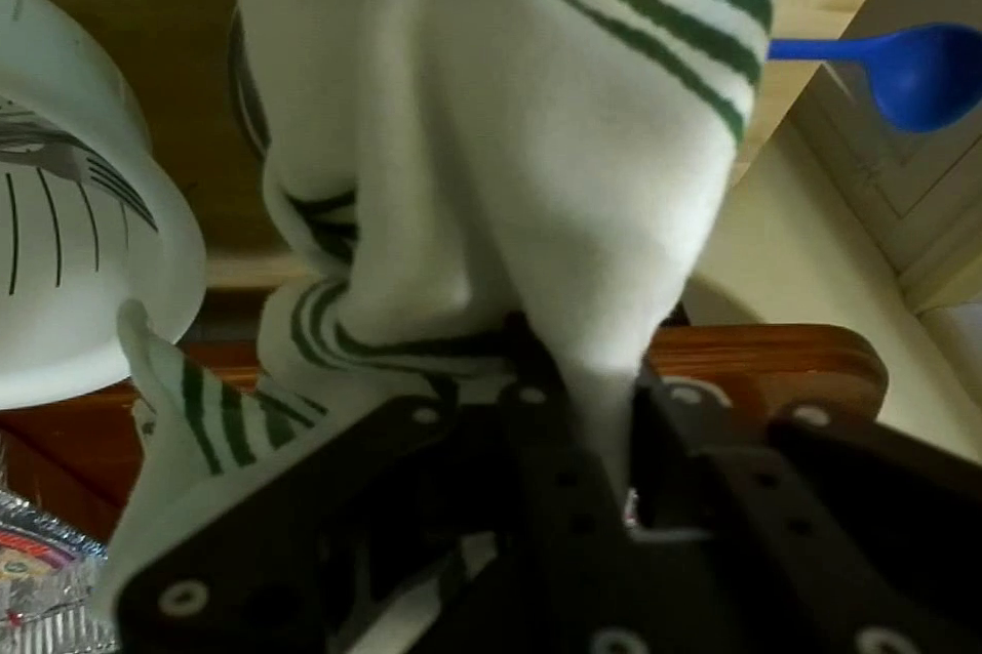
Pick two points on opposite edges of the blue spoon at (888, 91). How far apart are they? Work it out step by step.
Actual size ≈ 6.5 cm
Opposite edges: (883, 34), (892, 123)
Size in pixels = sqrt((892 - 883)^2 + (123 - 34)^2) = 89 px
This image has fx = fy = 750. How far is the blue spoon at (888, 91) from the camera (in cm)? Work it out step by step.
Depth = focal length * actual size / size in pixels = 750 * 6.5 / 89 = 54.8 cm
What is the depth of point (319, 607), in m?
0.09
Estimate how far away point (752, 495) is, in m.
0.09
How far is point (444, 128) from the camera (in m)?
0.13
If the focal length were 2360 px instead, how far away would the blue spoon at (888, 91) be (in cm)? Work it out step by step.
Depth = focal length * actual size / size in pixels = 2360 * 6.5 / 89 = 172.4 cm
